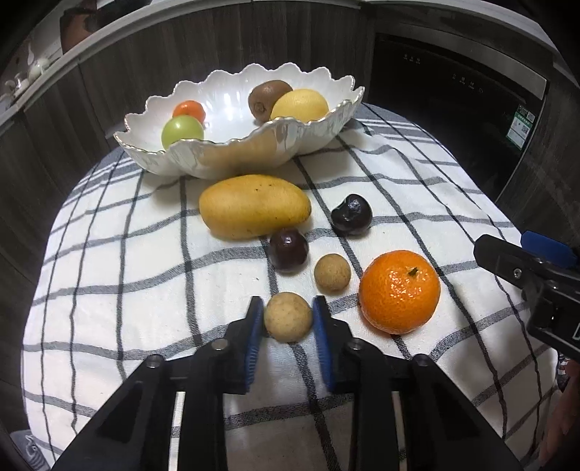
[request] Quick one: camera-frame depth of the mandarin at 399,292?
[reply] Somewhere near 3.8 inches.
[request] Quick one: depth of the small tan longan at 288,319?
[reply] Somewhere near 4.1 inches.
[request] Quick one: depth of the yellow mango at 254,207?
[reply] Somewhere near 5.4 inches.
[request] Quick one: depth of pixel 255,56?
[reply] Somewhere near 19.9 inches.
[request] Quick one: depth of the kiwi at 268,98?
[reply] Somewhere near 8.4 inches.
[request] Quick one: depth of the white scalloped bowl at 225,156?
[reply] Somewhere near 5.6 inches.
